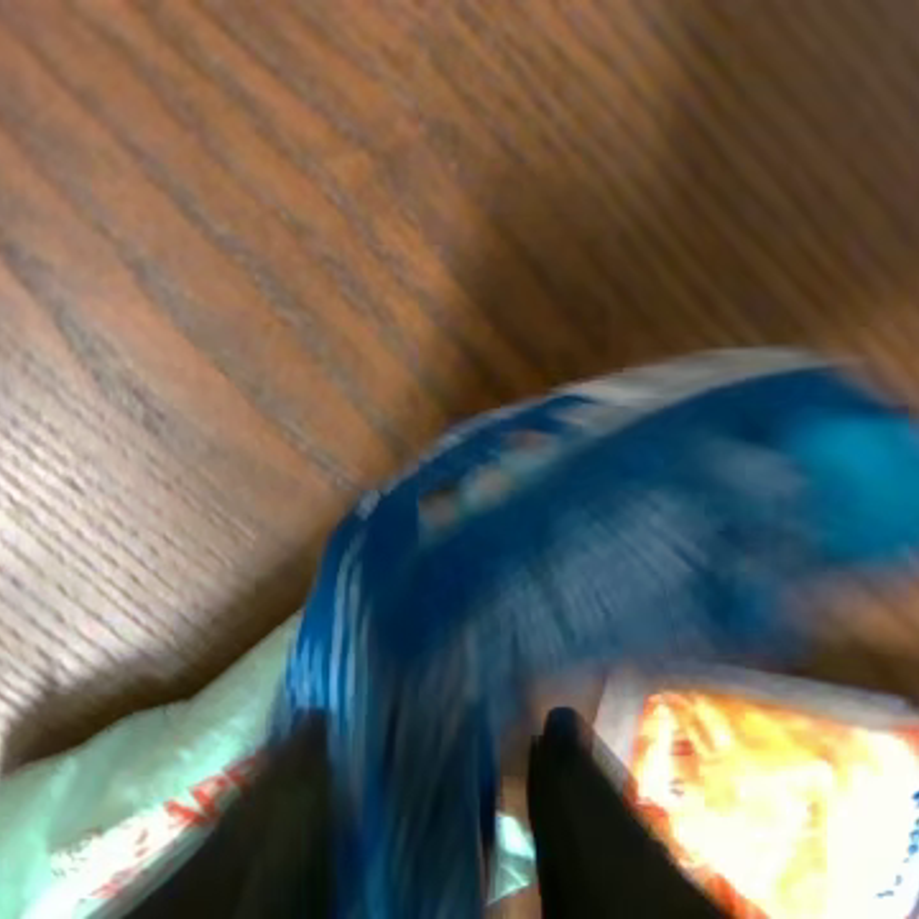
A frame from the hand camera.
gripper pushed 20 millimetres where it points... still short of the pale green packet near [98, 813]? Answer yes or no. Yes
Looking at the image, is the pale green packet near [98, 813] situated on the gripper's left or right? left
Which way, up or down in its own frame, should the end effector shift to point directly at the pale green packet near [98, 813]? Down
